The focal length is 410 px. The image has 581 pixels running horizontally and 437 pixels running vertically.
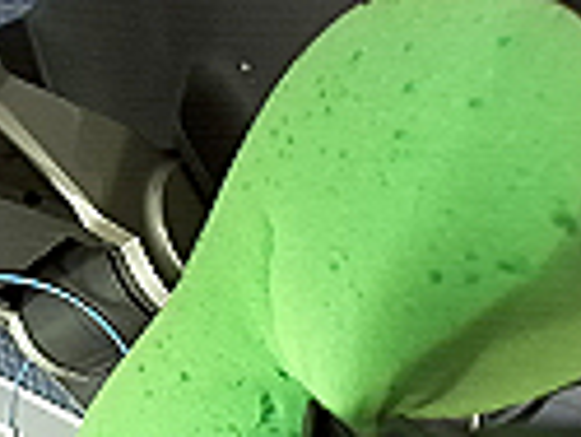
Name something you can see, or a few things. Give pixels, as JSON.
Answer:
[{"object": "sponge", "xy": [434, 211]}]

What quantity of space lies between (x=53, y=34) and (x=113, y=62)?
104mm

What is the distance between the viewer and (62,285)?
243 millimetres

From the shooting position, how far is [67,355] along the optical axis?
0.271 metres

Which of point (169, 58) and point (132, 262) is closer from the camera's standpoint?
point (132, 262)

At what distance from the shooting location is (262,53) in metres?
0.264

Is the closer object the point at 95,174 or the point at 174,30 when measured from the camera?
the point at 95,174

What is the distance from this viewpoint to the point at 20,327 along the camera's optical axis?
274 millimetres

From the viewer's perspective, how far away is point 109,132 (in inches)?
9.36

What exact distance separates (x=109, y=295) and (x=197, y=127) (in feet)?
0.387

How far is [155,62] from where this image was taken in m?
0.314

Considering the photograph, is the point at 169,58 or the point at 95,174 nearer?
the point at 95,174

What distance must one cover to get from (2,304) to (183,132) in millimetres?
174

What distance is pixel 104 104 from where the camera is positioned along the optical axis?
0.354 metres

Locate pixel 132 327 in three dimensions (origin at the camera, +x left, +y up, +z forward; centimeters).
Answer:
(9.6, -6.6, 23.9)

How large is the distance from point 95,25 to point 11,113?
0.187 meters

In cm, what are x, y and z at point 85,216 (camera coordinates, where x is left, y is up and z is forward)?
(10.9, 0.1, 21.0)

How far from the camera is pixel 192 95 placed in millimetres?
272
